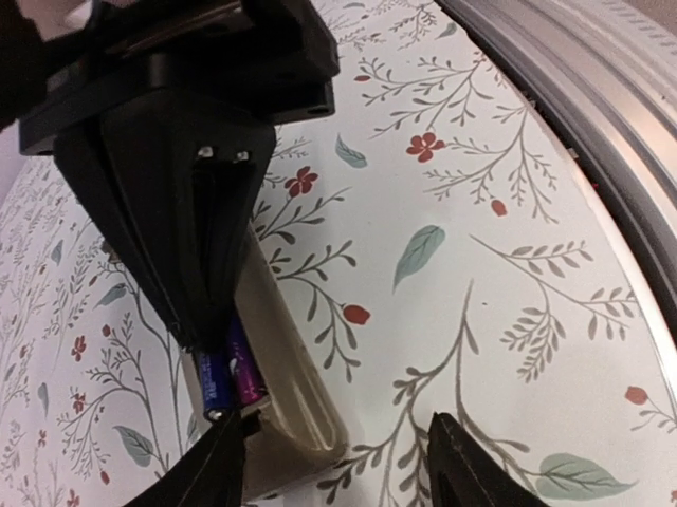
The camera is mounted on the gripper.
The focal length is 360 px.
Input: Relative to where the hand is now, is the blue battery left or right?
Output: left
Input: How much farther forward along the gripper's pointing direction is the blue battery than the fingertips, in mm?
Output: 18 millimeters
